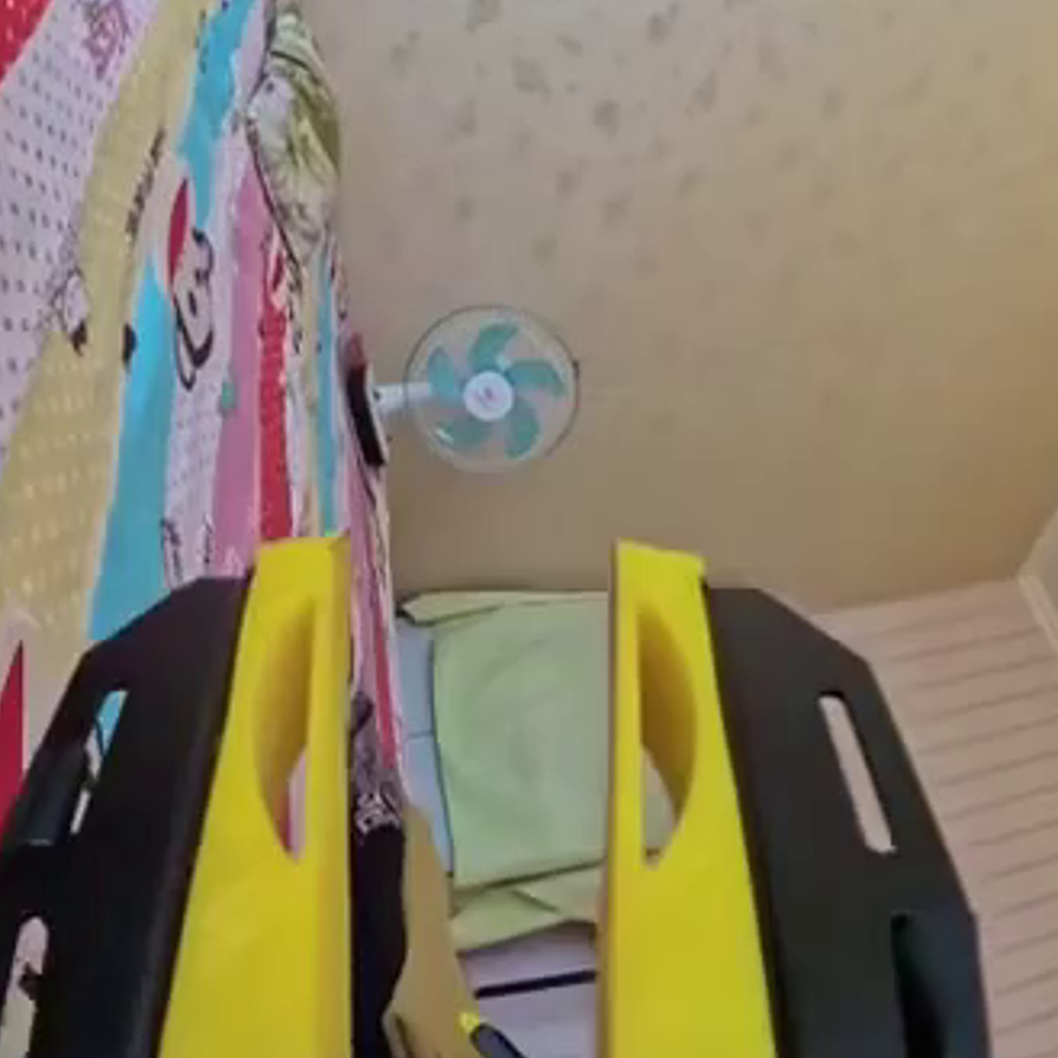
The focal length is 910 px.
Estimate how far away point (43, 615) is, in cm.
47.7
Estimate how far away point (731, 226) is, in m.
2.157
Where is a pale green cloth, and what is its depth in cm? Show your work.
Location: (525, 744)
Endpoints: (503, 590), (503, 943)
Span in the image = 943 - 590 = 353 px
Actual span: about 117.0 cm
Depth = focal length * actual span / span in the image = 910 * 117.0 / 353 = 301.6 cm
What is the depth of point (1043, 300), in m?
2.459
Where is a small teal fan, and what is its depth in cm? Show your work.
Location: (487, 384)
Endpoints: (424, 335), (557, 446)
Span in the image = sqrt((557 - 424)^2 + (446 - 335)^2) = 173 px
Actual span: about 40.6 cm
Depth = focal length * actual span / span in the image = 910 * 40.6 / 173 = 213.6 cm
